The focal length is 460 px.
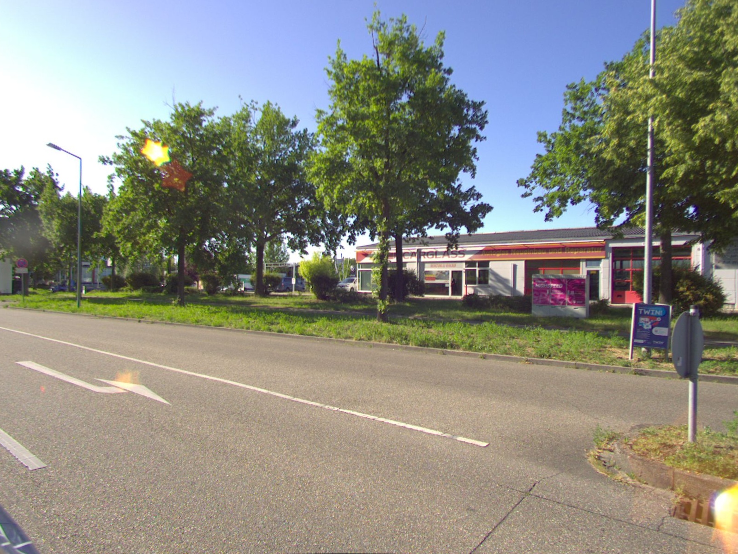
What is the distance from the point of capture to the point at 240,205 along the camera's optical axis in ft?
67.6

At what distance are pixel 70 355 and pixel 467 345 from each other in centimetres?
895

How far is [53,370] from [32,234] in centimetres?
3769

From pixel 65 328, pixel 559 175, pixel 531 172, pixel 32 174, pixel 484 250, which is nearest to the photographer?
pixel 65 328

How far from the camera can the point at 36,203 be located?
35.2m

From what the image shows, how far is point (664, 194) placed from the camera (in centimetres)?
999

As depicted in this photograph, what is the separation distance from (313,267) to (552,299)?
28.2 m

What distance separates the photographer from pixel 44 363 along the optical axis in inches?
333

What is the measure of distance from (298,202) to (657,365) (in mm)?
26696

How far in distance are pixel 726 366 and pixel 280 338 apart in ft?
35.8

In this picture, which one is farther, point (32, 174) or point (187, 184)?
point (32, 174)

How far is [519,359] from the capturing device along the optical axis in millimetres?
10181

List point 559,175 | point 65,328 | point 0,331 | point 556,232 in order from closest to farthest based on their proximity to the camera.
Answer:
point 0,331 → point 65,328 → point 559,175 → point 556,232

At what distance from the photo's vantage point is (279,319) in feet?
56.3

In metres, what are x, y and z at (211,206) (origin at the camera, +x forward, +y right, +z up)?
(19.98, -6.93, 3.02)

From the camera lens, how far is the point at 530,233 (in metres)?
37.4

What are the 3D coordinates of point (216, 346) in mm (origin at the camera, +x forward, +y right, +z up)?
(11676, -3934, -1747)

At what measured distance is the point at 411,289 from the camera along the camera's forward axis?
25.3 metres

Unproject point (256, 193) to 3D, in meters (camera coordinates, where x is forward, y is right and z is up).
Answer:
(22.17, -5.50, 3.94)

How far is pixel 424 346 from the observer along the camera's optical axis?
463 inches

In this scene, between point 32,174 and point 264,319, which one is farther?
point 32,174

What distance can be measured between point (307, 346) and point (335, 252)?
70.0ft

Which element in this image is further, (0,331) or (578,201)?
(578,201)
